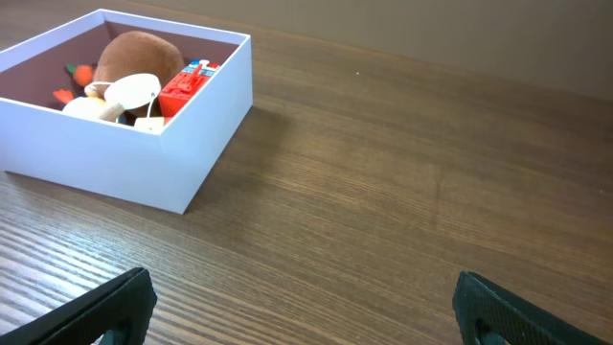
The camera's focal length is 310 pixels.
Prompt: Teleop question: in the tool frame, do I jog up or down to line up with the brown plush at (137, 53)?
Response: Up

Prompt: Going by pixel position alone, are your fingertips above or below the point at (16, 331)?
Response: Above

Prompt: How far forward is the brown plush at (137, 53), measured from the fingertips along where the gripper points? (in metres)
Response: About 0.266 m

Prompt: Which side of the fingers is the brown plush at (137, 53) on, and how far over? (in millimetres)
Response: 173 mm left

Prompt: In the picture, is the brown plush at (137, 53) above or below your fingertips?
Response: Above

